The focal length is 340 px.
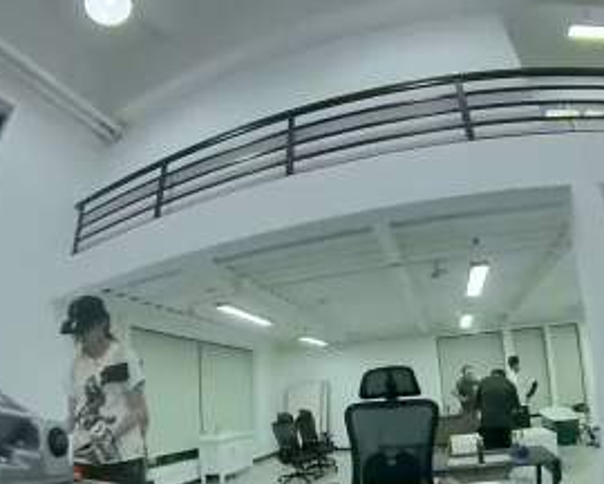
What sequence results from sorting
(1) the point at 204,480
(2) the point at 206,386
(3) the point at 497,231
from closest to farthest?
(3) the point at 497,231, (1) the point at 204,480, (2) the point at 206,386

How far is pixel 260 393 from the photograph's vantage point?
219.83 inches

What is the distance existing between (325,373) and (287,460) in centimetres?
153.6

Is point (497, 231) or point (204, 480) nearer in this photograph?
point (497, 231)

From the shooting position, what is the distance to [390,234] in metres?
2.962

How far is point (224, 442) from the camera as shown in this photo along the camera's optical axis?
191.17 inches

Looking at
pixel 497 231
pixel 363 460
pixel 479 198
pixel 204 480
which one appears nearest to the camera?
pixel 363 460

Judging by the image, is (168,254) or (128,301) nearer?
(168,254)

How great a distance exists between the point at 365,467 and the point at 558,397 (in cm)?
458.0

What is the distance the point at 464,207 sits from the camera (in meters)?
2.340

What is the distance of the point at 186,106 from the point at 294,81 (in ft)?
4.436

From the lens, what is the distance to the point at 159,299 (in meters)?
4.769

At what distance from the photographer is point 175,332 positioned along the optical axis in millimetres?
5304

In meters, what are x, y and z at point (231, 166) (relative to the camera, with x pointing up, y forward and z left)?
(0.696, 3.335, 0.650)

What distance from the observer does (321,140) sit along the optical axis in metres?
3.016

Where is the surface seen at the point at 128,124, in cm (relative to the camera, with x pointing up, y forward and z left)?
(162.4, 464.6, 229.7)

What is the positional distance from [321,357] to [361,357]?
2.276ft

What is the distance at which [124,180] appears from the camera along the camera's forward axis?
13.004 feet

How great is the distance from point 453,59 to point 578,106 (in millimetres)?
1185

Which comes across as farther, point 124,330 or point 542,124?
point 124,330

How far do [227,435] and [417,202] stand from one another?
4793 mm

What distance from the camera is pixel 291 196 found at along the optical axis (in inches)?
105.88

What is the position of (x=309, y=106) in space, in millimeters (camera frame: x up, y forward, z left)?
(1207, 3156, -40)
